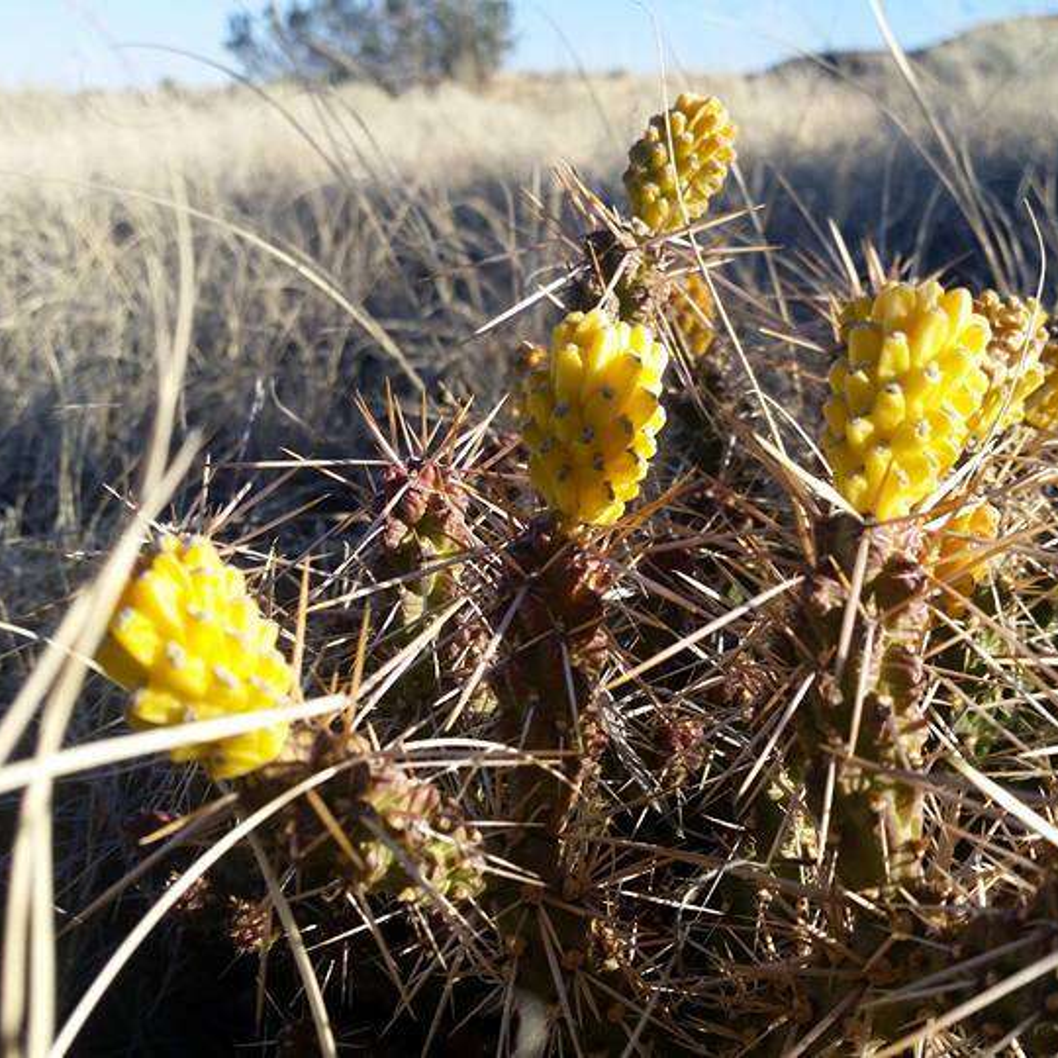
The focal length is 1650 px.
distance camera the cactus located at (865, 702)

Roughly 22.7 centimetres.

